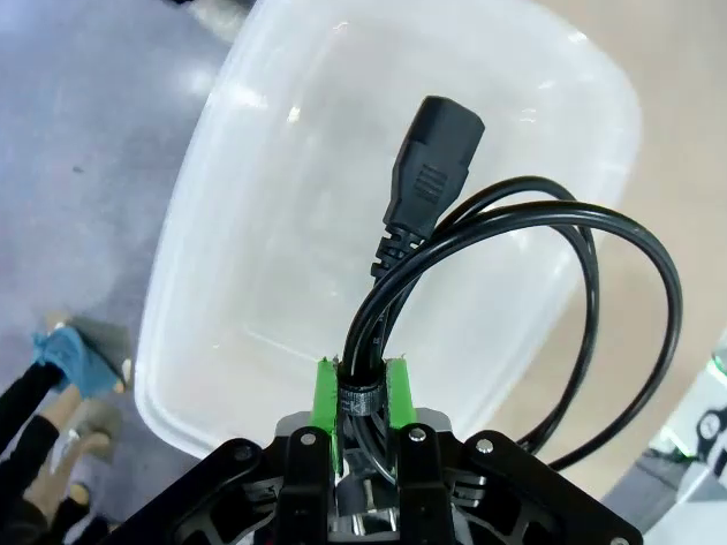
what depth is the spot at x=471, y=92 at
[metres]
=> 0.279 m, roughly.
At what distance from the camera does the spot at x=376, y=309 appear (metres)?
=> About 0.128 m from the camera.
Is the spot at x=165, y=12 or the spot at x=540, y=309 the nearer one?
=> The spot at x=540, y=309, I think.
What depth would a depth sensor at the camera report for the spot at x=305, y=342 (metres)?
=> Roughly 0.338 m.
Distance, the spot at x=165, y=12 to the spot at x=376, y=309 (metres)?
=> My estimate is 1.282 m.
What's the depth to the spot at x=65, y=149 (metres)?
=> The camera is 1.069 m from the spot at x=65, y=149.
